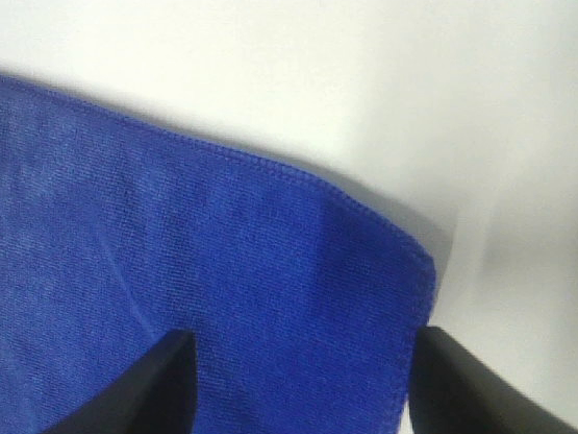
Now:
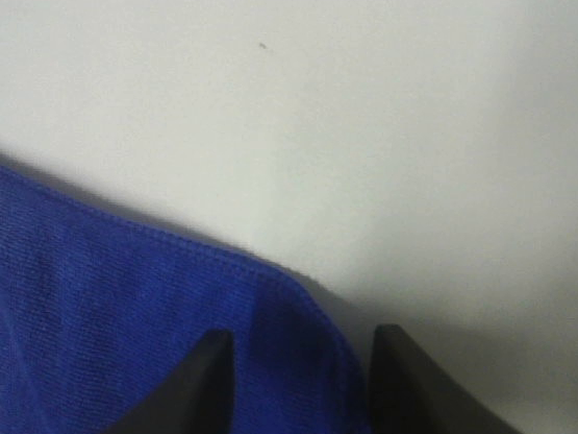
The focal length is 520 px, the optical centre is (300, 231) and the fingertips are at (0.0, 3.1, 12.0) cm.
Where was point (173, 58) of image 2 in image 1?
out of view
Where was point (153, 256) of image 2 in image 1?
[219, 167]
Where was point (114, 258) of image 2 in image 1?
[186, 172]
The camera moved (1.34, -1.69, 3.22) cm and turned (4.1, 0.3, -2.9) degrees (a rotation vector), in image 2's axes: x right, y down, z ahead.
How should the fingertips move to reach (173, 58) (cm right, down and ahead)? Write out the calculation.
In image 1: out of view, so can't triangulate
Depth ~ 13.7 cm
Right of the camera = (x - centre x) * depth / focal length = (173 - 300) * 13.7 / 520 = -3.3 cm
Down from the camera = (y - centre y) * depth / focal length = (58 - 231) * 13.7 / 520 = -4.6 cm
Offset = (right, down, depth) - fingertips = (-3.3, -4.6, 13.7) - (0.0, 3.1, 12.0) = (-3.3, -7.7, 1.7) cm
If I closed now, would that point be between the fingertips? no
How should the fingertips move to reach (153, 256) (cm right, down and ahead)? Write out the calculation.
In image 1: (219, 167)
Lens distortion: small
Corrected for the turn = (219, 167) rotated by (-4.1, -0.3, 2.9) degrees = (219, 200)
Parallax in x = 219 - 153 = 66 px
Pixels from centre = 219 - 300 = -81 px
Depth = (focal length * move right - pixels from centre * move ahead) / parallax = (520 * 1.34 - (-81) * 3.22) / 66 = (696.8 - (-260.82)) / 66 = 957.62 / 66 = 14.5 cm
Right of the camera = (x - centre x) * depth / focal length = (153 - 300) * 14.5 / 520 = -4.1 cm
Down from the camera = (y - centre y) * depth / focal length = (256 - 231) * 14.5 / 520 = 0.7 cm
Offset = (right, down, depth) - fingertips = (-4.1, 0.7, 14.5) - (0.0, 3.1, 12.0) = (-4.1, -2.4, 2.5) cm
If I closed now, would that point be between the fingertips? no
